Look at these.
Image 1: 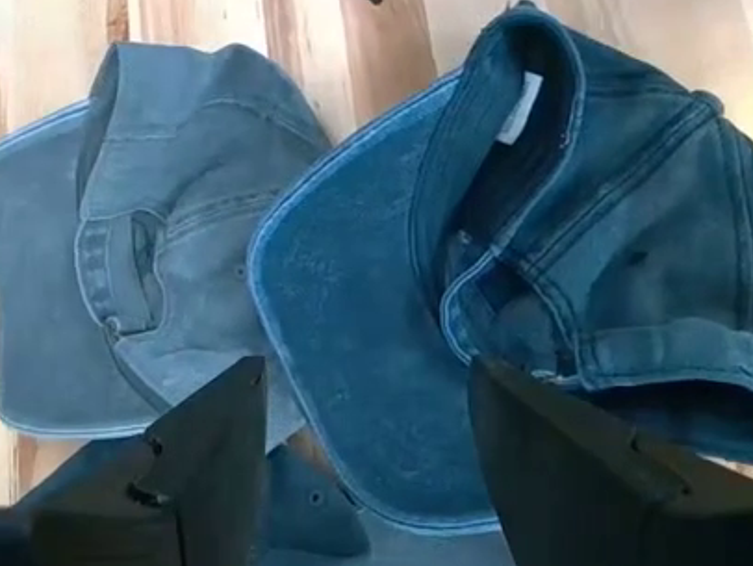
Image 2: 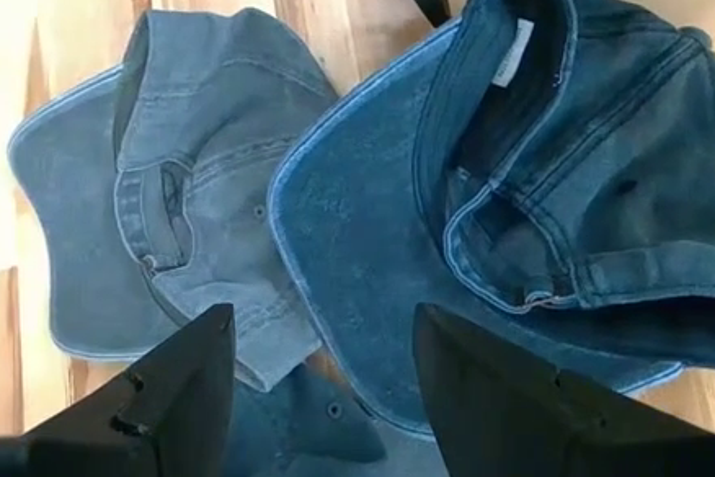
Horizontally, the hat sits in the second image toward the right.
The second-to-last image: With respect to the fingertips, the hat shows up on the left side of the frame.
